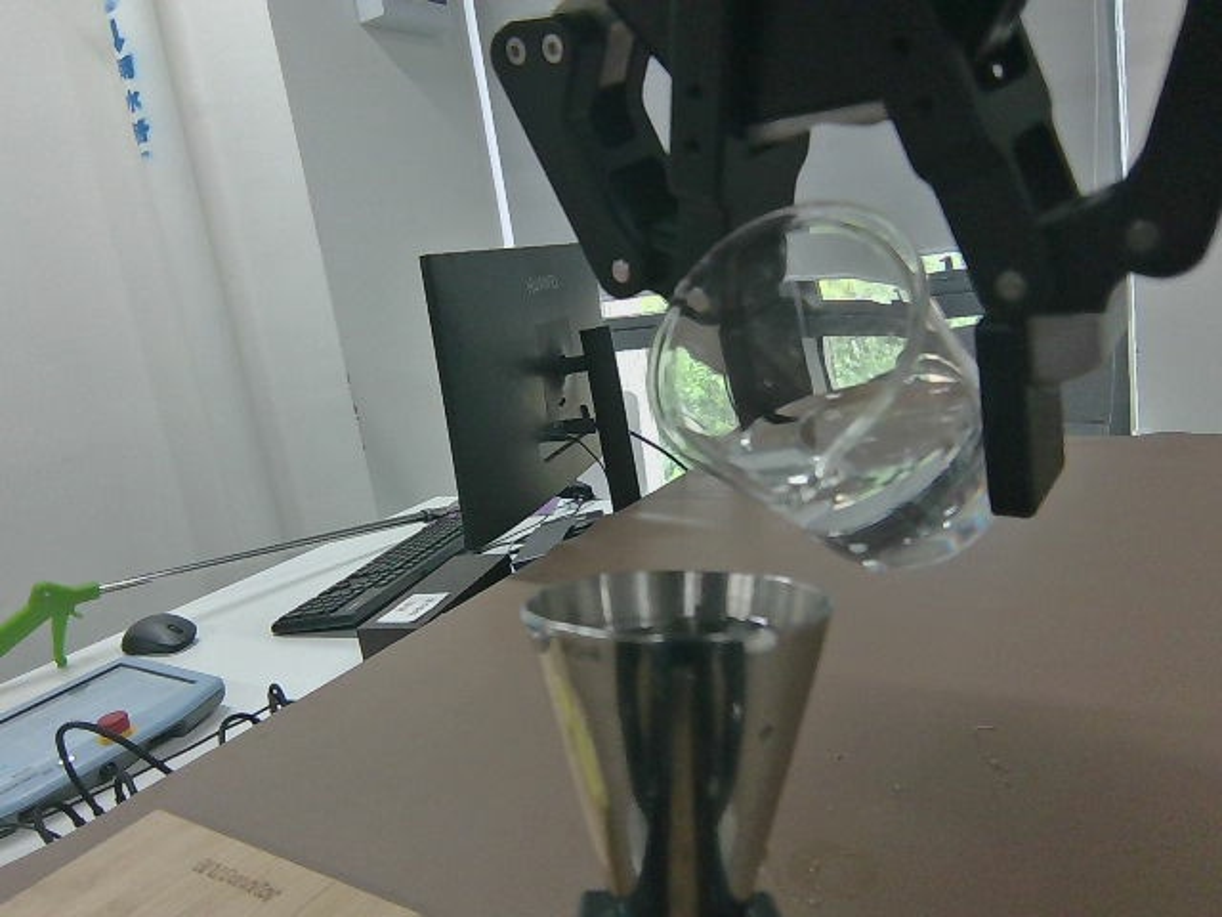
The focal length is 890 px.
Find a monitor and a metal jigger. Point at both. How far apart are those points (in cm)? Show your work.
Monitor: at (531, 405), depth ≈ 110.3 cm
Metal jigger: at (680, 673), depth ≈ 10.8 cm
Offset in the image plane ≈ 14.5 cm
Depth offset = 110.3 - 10.8 = 99.5 cm
Distance = sqrt(offset in the image plane^2 + depth offset^2) = sqrt(14.5^2 + 99.5^2) = 100.6 cm
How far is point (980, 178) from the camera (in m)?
0.135
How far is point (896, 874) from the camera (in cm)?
43.2
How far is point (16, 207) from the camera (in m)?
2.359
